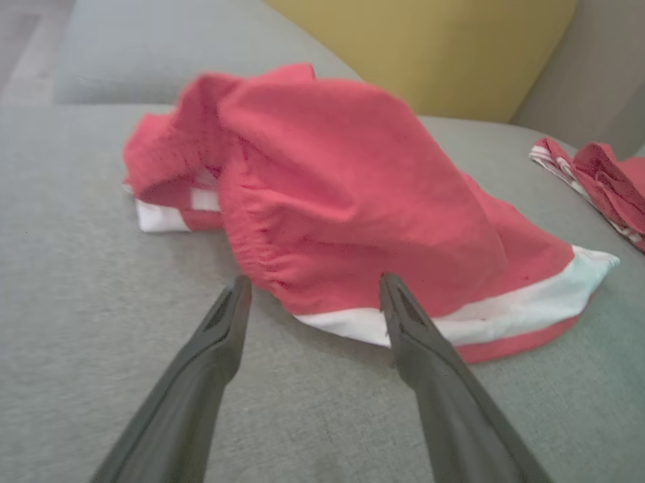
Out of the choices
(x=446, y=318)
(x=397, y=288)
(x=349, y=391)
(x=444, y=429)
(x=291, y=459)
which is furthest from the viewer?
(x=446, y=318)

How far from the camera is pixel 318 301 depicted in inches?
6.33

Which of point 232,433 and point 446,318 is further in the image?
point 446,318

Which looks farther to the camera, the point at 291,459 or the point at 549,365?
the point at 549,365

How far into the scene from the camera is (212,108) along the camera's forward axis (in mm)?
156

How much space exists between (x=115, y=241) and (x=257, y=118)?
0.11 m

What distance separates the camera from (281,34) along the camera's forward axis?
2.451ft

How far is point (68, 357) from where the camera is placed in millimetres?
135

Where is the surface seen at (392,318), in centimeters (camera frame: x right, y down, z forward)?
(2.0, 2.2, 9.2)

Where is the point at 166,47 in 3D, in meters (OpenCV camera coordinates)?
(-0.247, -0.308, 0.517)

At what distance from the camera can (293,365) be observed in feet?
0.52

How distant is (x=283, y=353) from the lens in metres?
0.16

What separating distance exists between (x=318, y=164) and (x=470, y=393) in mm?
112

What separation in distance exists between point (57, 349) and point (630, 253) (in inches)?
18.56

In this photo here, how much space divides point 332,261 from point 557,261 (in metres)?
0.17

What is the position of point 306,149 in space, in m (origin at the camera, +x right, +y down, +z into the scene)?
(-0.007, -0.042, 0.152)

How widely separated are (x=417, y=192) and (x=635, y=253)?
32.0cm

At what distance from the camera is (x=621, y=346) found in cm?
23.3

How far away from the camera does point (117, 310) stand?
156 millimetres

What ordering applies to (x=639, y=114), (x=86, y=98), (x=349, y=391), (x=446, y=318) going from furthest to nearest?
(x=639, y=114)
(x=86, y=98)
(x=446, y=318)
(x=349, y=391)

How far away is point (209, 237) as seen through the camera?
0.666 ft

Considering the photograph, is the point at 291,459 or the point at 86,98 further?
the point at 86,98

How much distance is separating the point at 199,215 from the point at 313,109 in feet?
0.30
